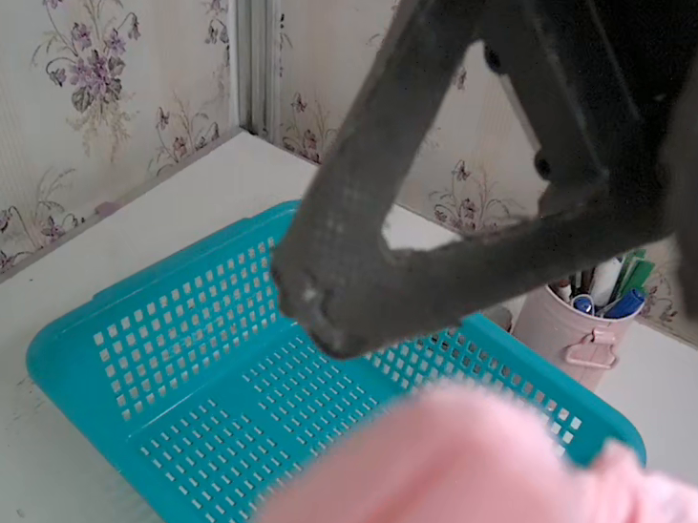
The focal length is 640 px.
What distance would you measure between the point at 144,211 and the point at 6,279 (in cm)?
14.5

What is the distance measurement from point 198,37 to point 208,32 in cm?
1.6

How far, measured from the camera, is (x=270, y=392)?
0.549 metres

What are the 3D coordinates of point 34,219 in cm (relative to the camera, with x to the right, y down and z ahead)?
(-30.7, -3.4, 68.1)

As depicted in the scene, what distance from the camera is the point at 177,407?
53.2 cm

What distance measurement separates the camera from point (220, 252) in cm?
52.5

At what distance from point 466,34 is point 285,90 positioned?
0.797m

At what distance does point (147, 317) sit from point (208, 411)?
3.66 inches

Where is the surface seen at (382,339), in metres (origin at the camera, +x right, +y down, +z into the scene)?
(0.006, 0.013, 0.113)

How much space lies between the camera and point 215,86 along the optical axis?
0.845 metres

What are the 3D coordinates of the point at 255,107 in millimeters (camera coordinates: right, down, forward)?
(-119, -188, 900)

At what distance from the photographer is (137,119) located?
75.7cm

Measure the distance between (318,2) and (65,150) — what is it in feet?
1.070

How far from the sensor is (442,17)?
10.9cm

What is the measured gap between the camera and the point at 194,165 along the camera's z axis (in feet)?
2.594

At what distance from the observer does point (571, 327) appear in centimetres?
50.4

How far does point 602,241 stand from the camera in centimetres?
12.3

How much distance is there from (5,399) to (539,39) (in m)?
0.528
